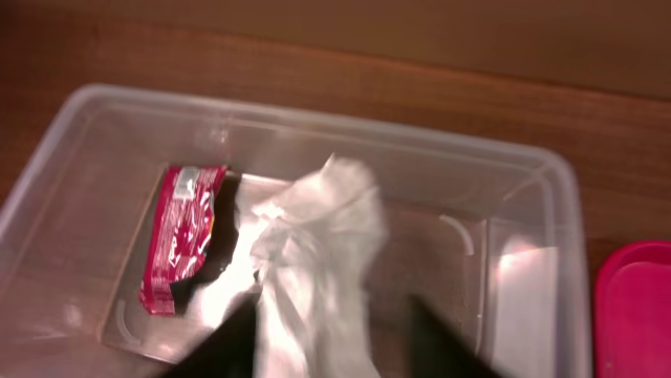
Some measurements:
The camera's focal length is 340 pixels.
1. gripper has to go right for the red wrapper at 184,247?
no
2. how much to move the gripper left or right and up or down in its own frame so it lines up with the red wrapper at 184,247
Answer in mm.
113 millimetres left, 77 millimetres down
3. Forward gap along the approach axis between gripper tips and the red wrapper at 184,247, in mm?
137 millimetres
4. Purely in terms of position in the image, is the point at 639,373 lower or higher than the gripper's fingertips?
lower
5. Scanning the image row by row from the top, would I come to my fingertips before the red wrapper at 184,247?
no
